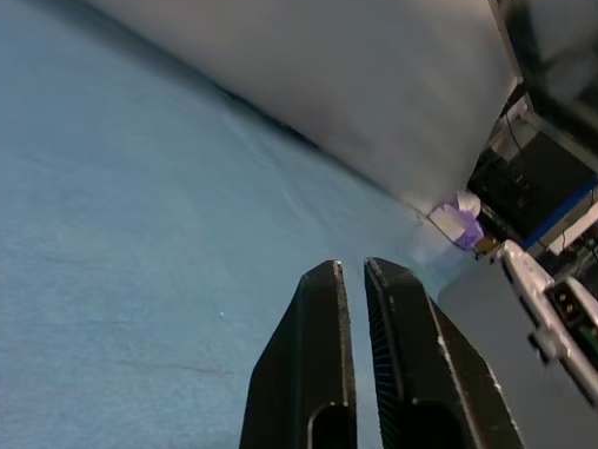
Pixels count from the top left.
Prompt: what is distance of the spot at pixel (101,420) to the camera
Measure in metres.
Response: 0.155m.

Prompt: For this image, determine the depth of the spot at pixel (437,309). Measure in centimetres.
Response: 7.9cm.

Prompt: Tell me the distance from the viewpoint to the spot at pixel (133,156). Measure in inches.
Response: 12.4in.

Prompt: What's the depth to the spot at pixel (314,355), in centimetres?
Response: 6.8cm.

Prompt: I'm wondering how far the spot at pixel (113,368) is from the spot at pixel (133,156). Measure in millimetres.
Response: 178mm.

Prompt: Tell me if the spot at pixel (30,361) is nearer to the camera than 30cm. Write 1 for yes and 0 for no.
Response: 1

